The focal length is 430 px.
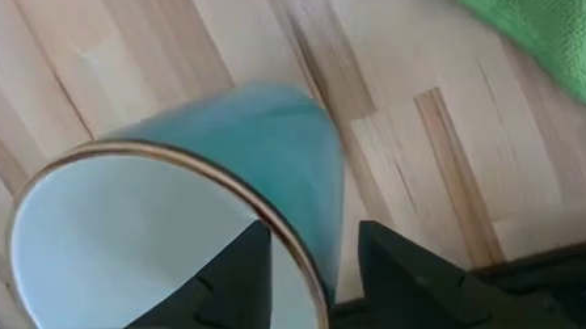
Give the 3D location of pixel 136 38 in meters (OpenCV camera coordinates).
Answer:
(-0.079, -0.064, 0.214)

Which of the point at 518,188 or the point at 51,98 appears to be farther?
the point at 51,98

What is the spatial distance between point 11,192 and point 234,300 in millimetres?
269

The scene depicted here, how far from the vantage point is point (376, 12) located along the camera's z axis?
18.6 cm

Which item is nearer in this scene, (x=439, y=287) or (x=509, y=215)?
(x=439, y=287)

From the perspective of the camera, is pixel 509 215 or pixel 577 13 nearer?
pixel 577 13

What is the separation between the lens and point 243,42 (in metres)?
0.20

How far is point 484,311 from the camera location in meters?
0.06

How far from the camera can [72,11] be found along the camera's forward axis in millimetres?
216

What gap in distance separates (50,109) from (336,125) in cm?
16.4

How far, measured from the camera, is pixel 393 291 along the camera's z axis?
0.08m

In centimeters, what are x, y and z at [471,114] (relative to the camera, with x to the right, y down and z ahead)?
(8.0, -2.2, 19.3)

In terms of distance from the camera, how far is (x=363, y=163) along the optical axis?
212mm

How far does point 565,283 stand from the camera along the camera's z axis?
0.18 metres

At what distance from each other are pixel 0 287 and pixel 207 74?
0.788ft

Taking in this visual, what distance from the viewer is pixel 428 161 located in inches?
8.06

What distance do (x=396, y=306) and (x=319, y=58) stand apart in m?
0.14

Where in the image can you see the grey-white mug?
[182,205]
